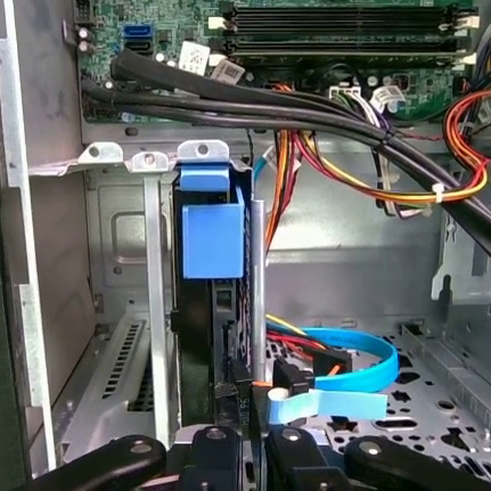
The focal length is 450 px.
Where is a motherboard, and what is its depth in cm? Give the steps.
Location: (307, 17)
Edge pixels: (74, 30), (471, 30)
Span in pixels = 471 - 74 = 397 px
Physical span ≈ 23.6 cm
Distance from the camera = focal length · physical span / span in pixels = 450 · 23.6 / 397 = 26.8 cm
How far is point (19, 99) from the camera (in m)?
0.137
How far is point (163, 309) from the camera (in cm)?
16.3
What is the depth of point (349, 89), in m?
0.261
